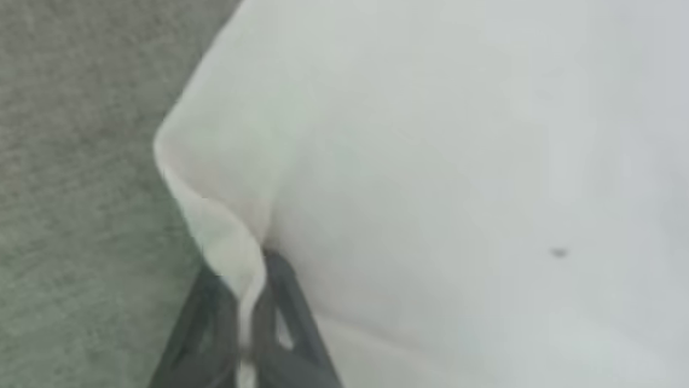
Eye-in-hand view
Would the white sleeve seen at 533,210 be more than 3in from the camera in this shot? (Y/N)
Y
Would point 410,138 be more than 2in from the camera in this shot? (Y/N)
Y
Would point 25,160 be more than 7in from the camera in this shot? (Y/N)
N
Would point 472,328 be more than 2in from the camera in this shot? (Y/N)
Y
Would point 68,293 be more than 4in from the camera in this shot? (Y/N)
N
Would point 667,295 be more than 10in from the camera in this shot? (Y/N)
N
